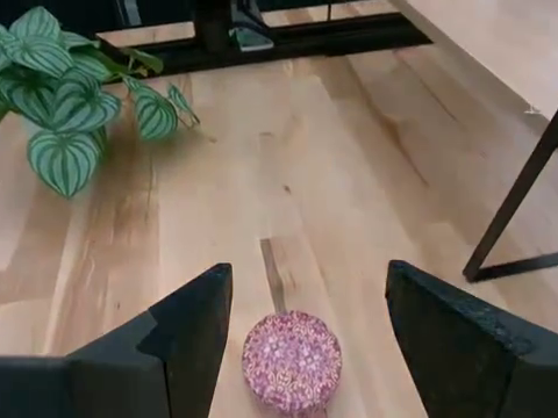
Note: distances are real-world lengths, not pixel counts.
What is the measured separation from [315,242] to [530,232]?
0.193 metres

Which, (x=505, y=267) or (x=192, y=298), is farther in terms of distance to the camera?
(x=505, y=267)

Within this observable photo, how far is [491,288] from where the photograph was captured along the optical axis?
0.301 meters

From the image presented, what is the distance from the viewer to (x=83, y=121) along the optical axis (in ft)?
1.115

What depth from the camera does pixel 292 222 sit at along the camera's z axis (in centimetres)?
35.4

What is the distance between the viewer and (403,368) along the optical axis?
26.1 centimetres

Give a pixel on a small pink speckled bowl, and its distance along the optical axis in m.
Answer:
(292, 360), 0.227 m

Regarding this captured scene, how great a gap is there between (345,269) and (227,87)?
325 millimetres

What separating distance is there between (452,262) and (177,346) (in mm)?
305

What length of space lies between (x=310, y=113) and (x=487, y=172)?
0.690 ft

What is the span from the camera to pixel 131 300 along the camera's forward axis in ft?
0.995

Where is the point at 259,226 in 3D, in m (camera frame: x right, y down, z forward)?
(-0.018, 0.017, 0.351)

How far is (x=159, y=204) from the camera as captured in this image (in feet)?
1.230

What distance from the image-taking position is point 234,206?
0.370 meters

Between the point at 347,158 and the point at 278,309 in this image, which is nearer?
the point at 278,309

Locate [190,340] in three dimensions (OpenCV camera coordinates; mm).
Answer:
(-16, 24, 69)

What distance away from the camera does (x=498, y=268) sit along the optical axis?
1.021ft
